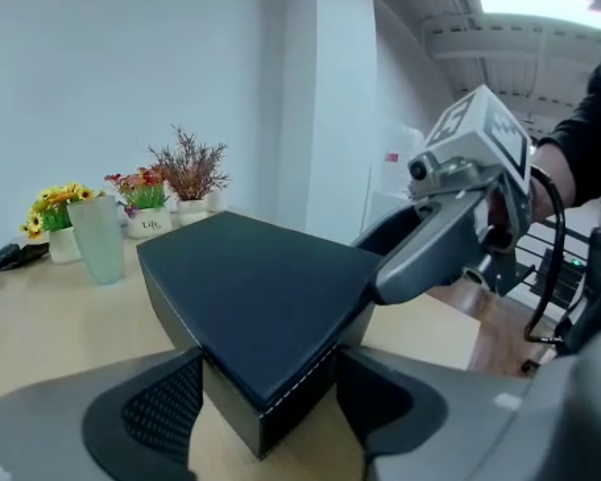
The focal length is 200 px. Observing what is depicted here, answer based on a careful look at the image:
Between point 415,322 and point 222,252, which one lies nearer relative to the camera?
point 222,252

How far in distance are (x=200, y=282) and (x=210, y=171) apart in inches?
21.72

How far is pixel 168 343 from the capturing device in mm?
161

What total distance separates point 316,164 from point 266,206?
373mm

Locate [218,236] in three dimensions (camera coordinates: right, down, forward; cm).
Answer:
(-6.1, -0.4, 14.0)

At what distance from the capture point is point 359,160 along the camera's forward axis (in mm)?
1131

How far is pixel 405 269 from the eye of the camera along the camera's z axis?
0.334ft

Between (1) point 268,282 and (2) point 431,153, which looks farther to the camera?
(2) point 431,153

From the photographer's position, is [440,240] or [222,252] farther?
[222,252]

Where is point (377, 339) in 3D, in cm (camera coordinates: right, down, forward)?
(9.4, 11.5, 21.6)

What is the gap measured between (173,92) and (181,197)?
541 millimetres

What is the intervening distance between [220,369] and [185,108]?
1.00 metres

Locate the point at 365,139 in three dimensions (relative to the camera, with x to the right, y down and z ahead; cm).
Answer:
(39.6, -60.3, 111.8)

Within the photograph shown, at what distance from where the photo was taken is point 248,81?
2.712ft

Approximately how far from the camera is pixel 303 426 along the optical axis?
4.65 inches

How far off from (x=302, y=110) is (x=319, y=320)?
41.46 inches

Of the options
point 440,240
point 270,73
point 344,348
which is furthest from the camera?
point 270,73

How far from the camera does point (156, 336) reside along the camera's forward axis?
0.17m

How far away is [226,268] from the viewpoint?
11.3cm

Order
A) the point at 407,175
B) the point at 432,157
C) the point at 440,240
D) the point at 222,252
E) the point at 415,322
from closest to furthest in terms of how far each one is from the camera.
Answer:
the point at 440,240
the point at 222,252
the point at 432,157
the point at 415,322
the point at 407,175

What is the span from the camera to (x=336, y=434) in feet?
0.38

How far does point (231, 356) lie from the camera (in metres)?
0.07

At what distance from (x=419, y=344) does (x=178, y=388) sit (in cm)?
25.7
